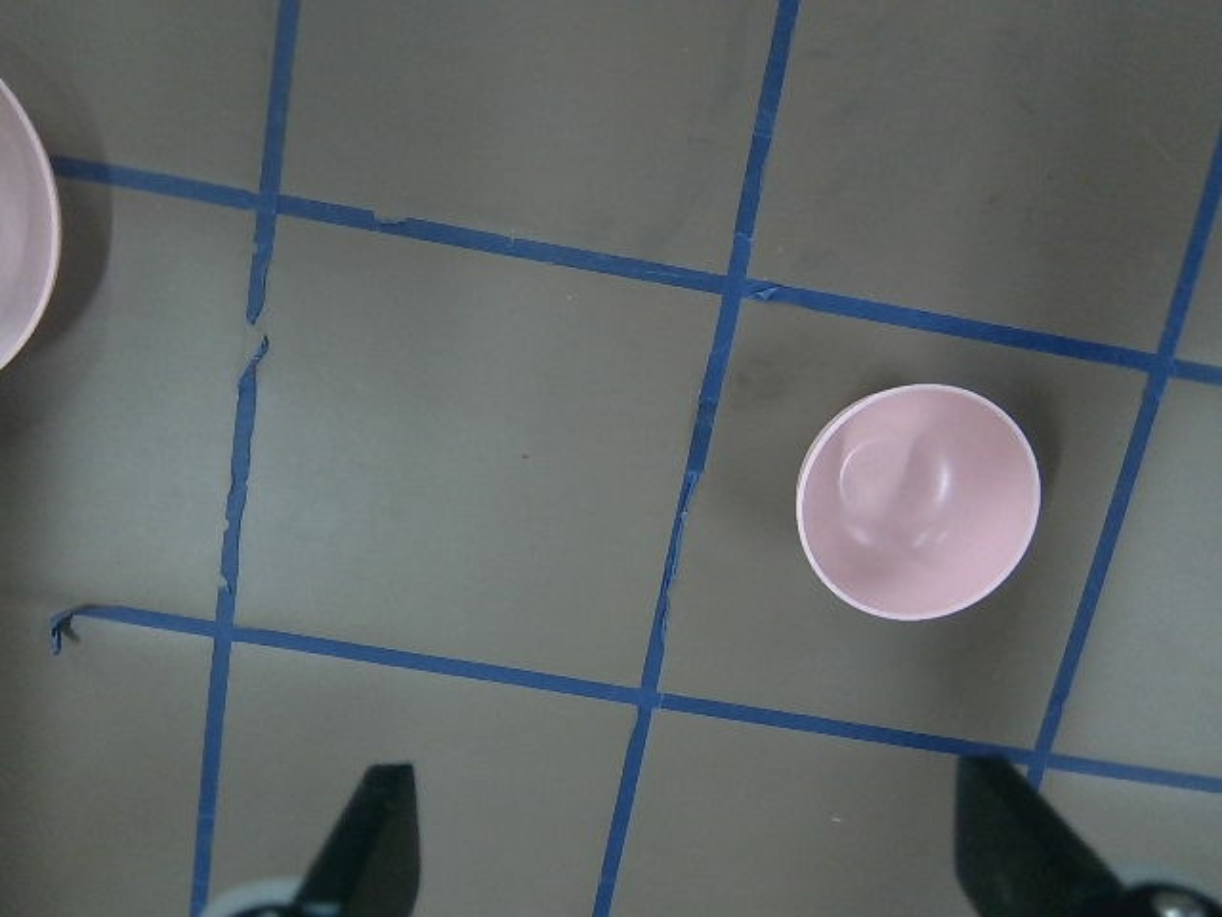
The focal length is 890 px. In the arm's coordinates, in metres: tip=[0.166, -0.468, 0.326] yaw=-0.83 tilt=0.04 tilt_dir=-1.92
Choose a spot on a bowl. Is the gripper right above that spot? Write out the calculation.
Bowl: pixel (919, 482)
Going straight down, the gripper lands at: (629, 482)
Error right in the picture: about 0.157 m
Error up in the picture: about -0.004 m
Picture right, in the arm's axes = (cos(yaw), sin(yaw)) = (cos(-0.83), sin(-0.83)) = (0.675, -0.738)
Picture up, in the arm's axes = (-sin(yaw), cos(yaw)) = (0.738, 0.675)
Move = error right * picture right + error up * picture up = 0.157 * (0.675, -0.738) + (-0.004) * (0.738, 0.675) = (0.103, -0.119) m
Target = tip + move = (0.166, -0.468) + (0.103, -0.119) = (0.269, -0.587) m
Length of the move = sqrt(0.103^2 + (-0.119)^2) = 0.157 m
Lined up (within 0.02 m)? 0.157 >= 0.02, so no
